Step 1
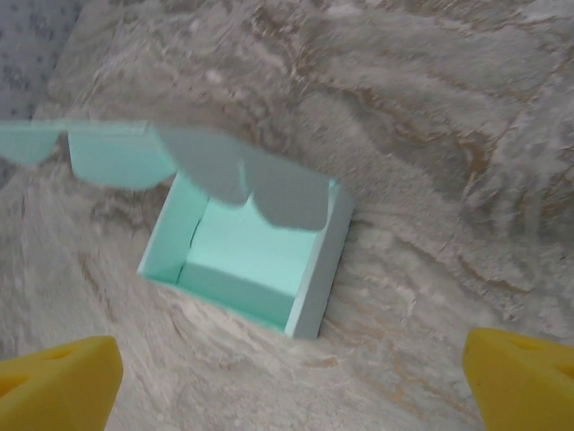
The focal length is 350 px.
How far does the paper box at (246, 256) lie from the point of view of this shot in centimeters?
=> Roughly 29.3cm from the viewpoint.
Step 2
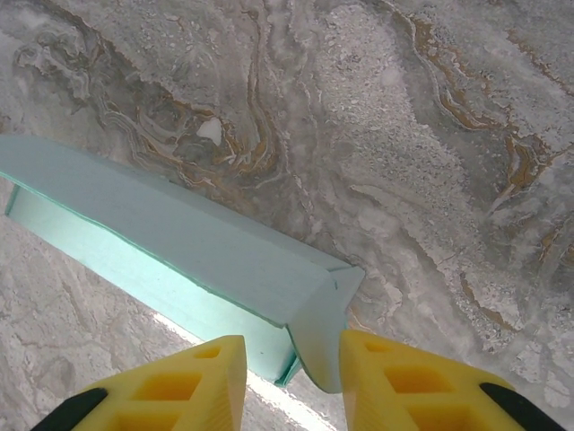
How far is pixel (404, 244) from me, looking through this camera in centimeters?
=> It's roughly 20.7cm from the lens.
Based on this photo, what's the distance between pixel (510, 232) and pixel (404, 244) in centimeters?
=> ~5.7cm
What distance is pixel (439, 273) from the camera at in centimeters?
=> Estimated at 20.0cm.
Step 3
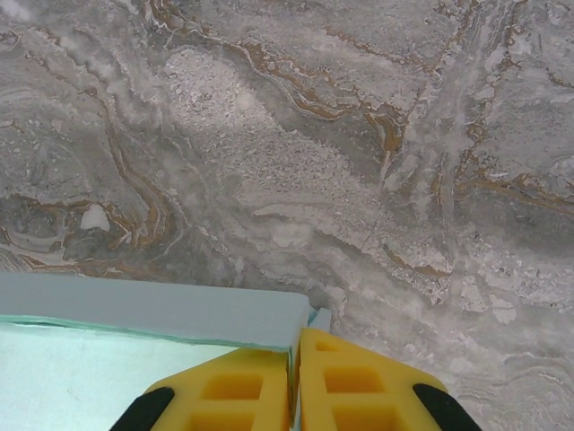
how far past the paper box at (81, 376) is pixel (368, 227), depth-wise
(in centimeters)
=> Approximately 10.1cm.
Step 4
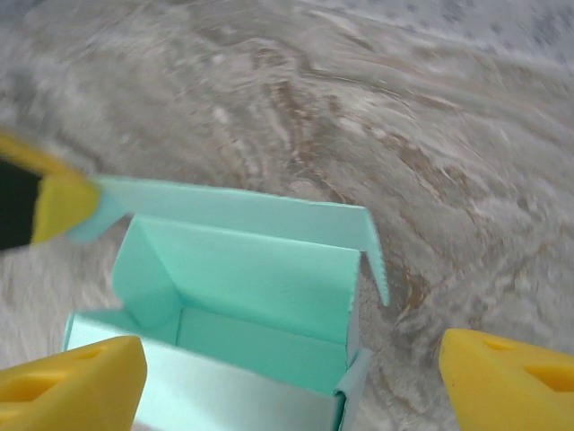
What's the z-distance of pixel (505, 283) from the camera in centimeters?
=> It's about 29.5cm away.
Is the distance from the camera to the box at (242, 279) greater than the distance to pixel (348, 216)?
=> Yes.
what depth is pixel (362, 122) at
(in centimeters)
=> Depth: 40.1cm.
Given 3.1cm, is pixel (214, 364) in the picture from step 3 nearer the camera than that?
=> No.
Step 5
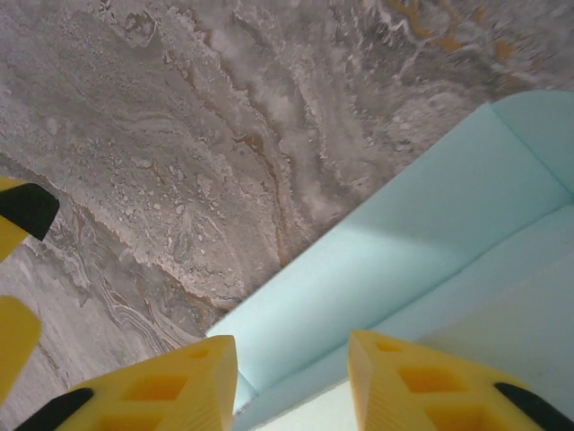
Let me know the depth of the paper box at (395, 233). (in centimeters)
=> Its depth is about 12.1cm.
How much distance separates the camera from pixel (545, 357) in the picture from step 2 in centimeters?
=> Around 18.0cm.
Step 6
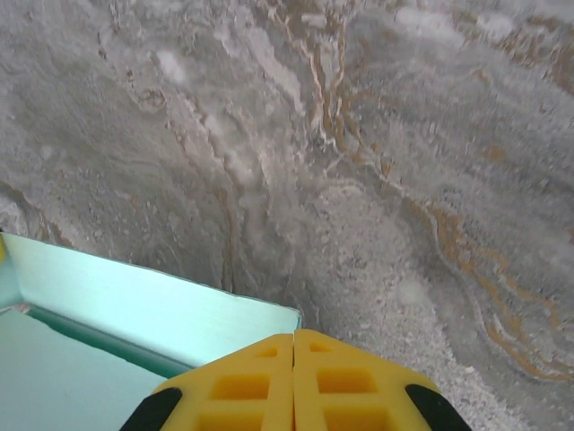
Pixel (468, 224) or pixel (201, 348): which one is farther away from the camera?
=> Pixel (468, 224), I'd say.
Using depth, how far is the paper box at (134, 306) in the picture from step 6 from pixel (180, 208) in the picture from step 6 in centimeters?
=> Straight line: 8.0cm.
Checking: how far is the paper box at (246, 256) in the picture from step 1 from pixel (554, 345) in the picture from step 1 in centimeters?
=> Best guess: 23.5cm.
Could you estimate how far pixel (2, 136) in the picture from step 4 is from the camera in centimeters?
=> I'd estimate 17.1cm.
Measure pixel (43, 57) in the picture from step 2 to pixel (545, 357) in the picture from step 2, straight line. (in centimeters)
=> My estimate is 43.4cm.
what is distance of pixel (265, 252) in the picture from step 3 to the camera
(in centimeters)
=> I'd say 21.5cm.
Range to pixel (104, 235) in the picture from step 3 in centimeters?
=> 23.1cm.
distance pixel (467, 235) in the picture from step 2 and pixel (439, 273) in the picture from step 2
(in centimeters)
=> Approximately 2.7cm.
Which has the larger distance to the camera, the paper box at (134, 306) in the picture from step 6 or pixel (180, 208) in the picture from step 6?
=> Pixel (180, 208) in the picture from step 6 is farther.
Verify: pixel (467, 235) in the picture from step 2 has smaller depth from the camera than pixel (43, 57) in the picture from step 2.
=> Yes.
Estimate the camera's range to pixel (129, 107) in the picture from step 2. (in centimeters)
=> That's 27.6cm.
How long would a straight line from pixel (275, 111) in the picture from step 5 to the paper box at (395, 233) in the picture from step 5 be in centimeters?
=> roughly 6.8cm
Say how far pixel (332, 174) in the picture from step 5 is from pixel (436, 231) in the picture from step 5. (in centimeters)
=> Just about 4.2cm.
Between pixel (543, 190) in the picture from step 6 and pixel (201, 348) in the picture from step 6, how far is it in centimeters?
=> Roughly 15.9cm in a straight line.
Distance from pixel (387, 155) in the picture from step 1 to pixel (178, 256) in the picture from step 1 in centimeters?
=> Approximately 19.9cm.
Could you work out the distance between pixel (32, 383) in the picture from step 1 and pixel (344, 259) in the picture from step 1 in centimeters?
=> Roughly 20.6cm.
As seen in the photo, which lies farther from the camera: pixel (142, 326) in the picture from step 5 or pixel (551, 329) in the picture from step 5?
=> Pixel (142, 326) in the picture from step 5 lies farther out.
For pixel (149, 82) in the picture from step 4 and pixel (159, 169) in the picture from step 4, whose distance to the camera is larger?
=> Farther: pixel (149, 82) in the picture from step 4
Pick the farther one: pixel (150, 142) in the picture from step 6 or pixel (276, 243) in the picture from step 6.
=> Pixel (150, 142) in the picture from step 6 is the more distant one.
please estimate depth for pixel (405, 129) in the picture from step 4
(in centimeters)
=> The depth is 39.3cm.
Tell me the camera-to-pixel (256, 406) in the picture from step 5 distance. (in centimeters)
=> About 14.0cm.
